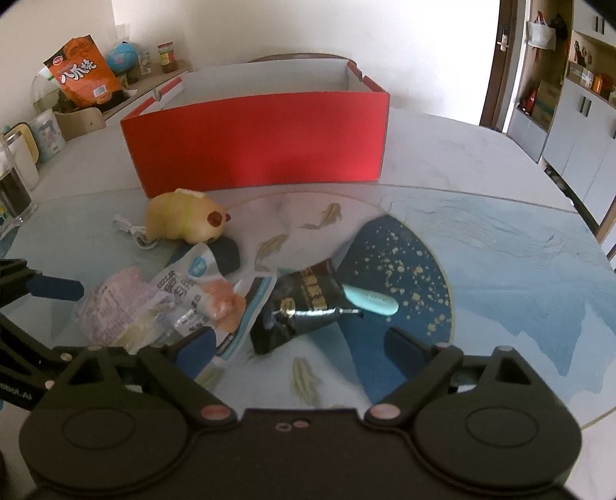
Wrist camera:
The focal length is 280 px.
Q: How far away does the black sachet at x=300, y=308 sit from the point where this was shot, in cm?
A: 17.4
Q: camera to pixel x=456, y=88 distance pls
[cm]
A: 93.0
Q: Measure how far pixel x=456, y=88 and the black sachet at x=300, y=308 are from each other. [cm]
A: 127.3
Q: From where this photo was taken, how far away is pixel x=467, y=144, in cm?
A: 40.3
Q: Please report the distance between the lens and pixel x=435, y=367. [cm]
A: 7.3
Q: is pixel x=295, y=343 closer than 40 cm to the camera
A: yes
